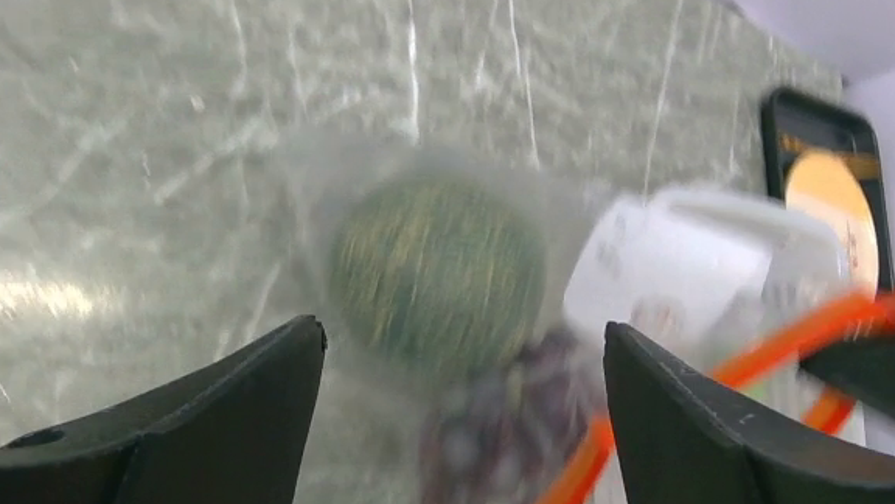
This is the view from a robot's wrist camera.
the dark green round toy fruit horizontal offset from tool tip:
34mm to the left
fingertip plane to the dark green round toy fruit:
188mm
